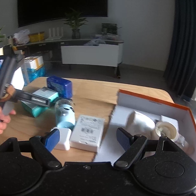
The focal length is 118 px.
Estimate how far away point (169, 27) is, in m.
1.015
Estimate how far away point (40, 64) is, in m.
1.303
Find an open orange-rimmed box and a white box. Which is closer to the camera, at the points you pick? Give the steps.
Open orange-rimmed box: pixel (156, 102), depth ~ 28.3 cm
White box: pixel (87, 133), depth ~ 22.6 cm
Depths: 22.6 < 28.3
Closer: white box
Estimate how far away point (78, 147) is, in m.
0.220
